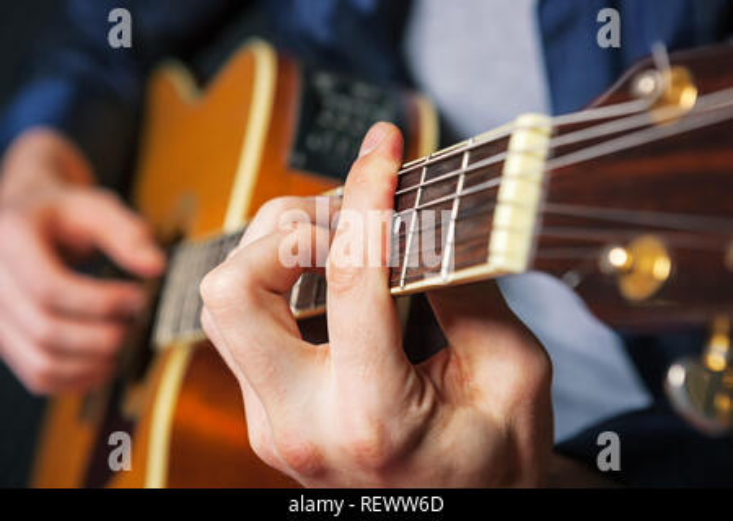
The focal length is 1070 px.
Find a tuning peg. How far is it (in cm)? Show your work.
Position in the image: (637, 266)
Endpoints: (598, 262), (671, 269)
Apparent size = √((671 - 598)² + (269 - 262)²) = 73 px
Real size ≈ 2.3 cm
Depth = focal length × real size / apparent size = 1070 × 2.3 / 73 = 33.7 cm
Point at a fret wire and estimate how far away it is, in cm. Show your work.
Position in the image: (453, 218)
Endpoints: (443, 279), (469, 139)
Apparent size = √((469 - 443)² + (279 - 139)²) = 142 px
Real size ≈ 4.9 cm
Depth = focal length × real size / apparent size = 1070 × 4.9 / 142 = 36.9 cm
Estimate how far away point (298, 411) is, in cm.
43.0
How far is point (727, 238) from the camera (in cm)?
32.3
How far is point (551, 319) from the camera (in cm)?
43.1
